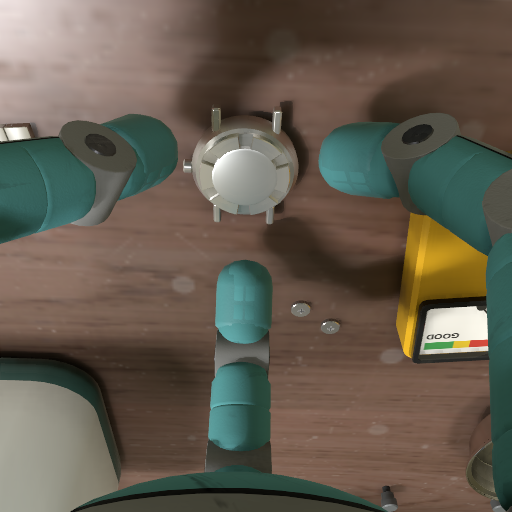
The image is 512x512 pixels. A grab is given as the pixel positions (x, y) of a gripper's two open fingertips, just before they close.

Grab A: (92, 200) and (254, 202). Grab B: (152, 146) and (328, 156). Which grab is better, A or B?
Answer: B

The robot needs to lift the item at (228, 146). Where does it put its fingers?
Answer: [[153, 158], [325, 171]]

